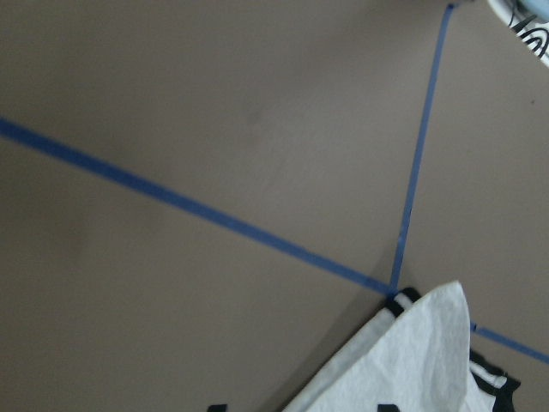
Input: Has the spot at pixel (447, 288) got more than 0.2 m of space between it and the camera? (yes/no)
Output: yes
